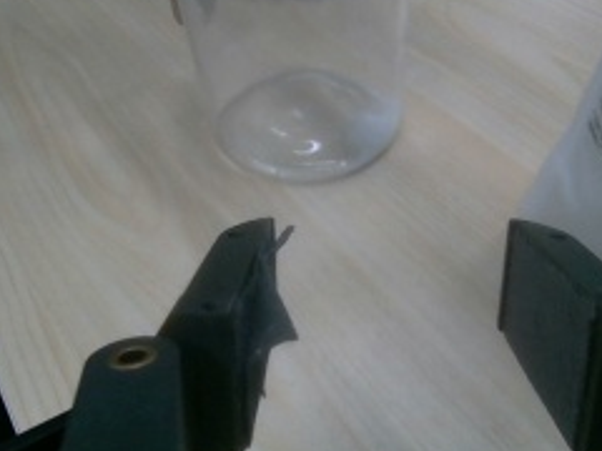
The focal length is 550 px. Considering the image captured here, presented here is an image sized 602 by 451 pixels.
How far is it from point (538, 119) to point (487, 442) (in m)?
0.143

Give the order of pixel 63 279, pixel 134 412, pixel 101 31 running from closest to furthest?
pixel 134 412
pixel 63 279
pixel 101 31

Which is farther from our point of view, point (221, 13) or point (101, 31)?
point (101, 31)

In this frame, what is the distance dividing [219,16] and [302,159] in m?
0.058

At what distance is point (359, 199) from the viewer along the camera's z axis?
7.92 inches

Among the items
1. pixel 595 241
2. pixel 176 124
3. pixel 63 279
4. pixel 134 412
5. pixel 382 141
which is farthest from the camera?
pixel 176 124

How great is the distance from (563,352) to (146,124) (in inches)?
8.03

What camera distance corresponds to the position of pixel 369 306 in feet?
0.560

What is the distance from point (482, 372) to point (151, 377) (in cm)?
11.5

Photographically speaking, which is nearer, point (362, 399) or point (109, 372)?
point (109, 372)

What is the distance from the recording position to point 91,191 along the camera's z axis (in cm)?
21.3

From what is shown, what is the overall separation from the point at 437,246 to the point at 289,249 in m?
0.051

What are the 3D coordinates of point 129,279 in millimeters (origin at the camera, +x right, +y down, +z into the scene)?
(-56, 18, 185)

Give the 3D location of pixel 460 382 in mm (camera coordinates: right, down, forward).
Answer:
(45, 44, 152)

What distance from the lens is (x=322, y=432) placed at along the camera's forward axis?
0.479 feet

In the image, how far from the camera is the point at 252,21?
0.523 ft

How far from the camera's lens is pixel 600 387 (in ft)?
0.217

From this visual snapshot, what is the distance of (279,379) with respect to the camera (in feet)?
0.514

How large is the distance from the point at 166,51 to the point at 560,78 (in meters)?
0.190

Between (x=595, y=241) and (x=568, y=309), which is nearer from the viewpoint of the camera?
(x=568, y=309)

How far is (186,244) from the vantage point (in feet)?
0.632

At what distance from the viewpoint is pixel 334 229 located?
19.2cm

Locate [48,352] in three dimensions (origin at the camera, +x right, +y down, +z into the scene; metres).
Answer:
(-0.075, 0.038, 0.169)
